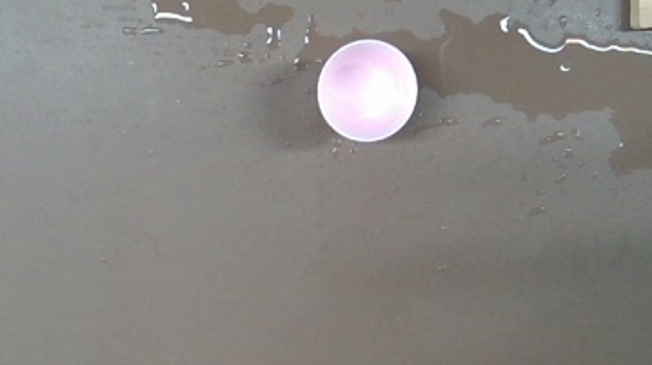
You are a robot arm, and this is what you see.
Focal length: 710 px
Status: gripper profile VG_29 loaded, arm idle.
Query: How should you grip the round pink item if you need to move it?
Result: Gently, by its rim or sides.
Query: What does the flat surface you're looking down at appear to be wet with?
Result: It appears to be wet with a clear liquid, probably water.
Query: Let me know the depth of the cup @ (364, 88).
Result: 22.1 inches
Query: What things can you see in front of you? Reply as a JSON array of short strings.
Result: ["pink cup", "spilled clear liquid", "grey-brown surface", "corner of a tan object"]
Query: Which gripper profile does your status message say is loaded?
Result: VG_29
